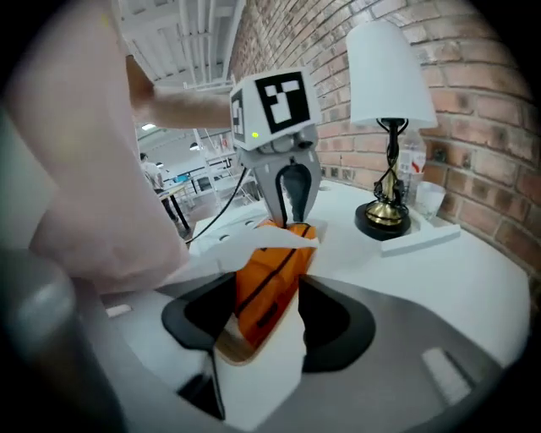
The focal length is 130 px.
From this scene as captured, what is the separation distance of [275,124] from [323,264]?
0.683ft

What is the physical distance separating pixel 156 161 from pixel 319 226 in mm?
5116

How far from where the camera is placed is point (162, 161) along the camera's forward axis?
3.24 metres

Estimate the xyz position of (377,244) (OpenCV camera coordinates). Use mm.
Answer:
(200, 59, 195)

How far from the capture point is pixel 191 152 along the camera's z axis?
3.45 meters

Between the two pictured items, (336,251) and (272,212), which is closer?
(272,212)

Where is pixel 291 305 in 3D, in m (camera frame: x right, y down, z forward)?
(0.028, 0.125, 0.150)

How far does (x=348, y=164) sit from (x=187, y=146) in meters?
4.59

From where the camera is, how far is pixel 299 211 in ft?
0.63

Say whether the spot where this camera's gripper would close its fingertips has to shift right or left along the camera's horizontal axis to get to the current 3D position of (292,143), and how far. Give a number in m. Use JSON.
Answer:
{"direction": "right", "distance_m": 0.034}

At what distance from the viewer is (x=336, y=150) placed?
0.47 meters

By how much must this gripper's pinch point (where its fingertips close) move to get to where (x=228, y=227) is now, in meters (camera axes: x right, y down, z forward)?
(-0.112, -0.013, 0.243)

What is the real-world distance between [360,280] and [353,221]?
0.523 ft

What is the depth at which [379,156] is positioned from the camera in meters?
0.31

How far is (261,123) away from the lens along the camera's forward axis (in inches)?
3.88

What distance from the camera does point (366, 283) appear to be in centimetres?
14.4

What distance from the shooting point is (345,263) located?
0.609ft

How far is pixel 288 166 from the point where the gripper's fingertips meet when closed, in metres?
0.13

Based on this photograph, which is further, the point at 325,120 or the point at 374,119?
the point at 325,120

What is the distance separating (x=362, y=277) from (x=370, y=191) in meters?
0.36

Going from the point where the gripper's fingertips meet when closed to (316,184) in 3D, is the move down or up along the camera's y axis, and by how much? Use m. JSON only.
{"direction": "up", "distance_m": 0.095}

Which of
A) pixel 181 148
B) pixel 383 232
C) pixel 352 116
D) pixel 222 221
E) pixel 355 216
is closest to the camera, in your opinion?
pixel 352 116

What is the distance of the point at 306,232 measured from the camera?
0.526ft

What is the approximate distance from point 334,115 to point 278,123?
1.583 ft

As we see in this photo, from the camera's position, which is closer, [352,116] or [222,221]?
[352,116]

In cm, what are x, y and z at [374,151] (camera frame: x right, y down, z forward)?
(33.2, -19.9, 32.0)

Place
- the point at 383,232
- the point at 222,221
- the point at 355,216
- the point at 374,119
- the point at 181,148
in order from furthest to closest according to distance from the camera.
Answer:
the point at 181,148
the point at 222,221
the point at 355,216
the point at 383,232
the point at 374,119
